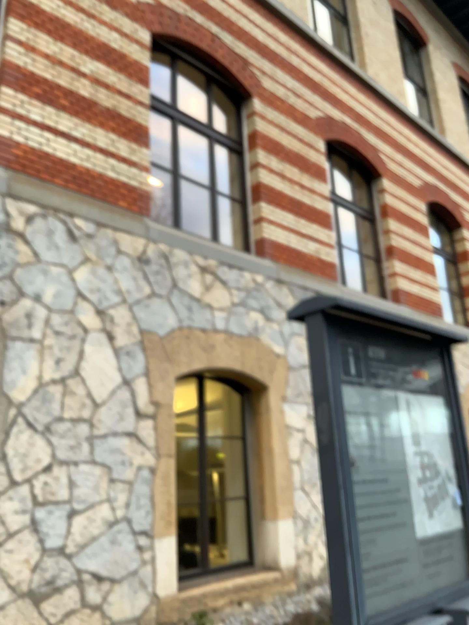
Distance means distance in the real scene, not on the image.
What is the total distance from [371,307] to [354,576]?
3.33 ft

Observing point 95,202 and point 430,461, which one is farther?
point 95,202

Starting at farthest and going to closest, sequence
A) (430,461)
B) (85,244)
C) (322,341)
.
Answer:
(85,244)
(430,461)
(322,341)

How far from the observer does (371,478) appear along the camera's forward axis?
2.00 m

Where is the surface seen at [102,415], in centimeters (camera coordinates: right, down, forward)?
(-107, 89, 434)

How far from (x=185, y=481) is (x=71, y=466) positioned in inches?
47.0

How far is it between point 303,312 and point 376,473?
686 millimetres

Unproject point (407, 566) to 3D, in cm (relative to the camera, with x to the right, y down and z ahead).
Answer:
(67, 100, 203)

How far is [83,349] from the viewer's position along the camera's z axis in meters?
4.34

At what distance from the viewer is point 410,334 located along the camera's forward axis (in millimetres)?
2449

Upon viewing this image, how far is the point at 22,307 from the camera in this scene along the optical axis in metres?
4.06

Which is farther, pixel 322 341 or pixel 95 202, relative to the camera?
pixel 95 202

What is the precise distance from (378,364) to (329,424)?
0.47 meters

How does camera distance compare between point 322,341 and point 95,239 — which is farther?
point 95,239

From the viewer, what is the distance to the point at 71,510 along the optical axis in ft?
13.0

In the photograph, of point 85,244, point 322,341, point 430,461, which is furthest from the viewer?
point 85,244

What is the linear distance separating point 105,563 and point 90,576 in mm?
137

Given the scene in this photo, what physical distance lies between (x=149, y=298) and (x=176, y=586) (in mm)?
2508

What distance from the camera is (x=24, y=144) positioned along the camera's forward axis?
15.1 ft

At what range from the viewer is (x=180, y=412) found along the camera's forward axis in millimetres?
4902

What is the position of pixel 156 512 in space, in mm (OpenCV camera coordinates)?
(-648, 1739, 4453)

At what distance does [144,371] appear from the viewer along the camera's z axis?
15.5 ft

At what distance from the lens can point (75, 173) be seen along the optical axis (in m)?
4.86
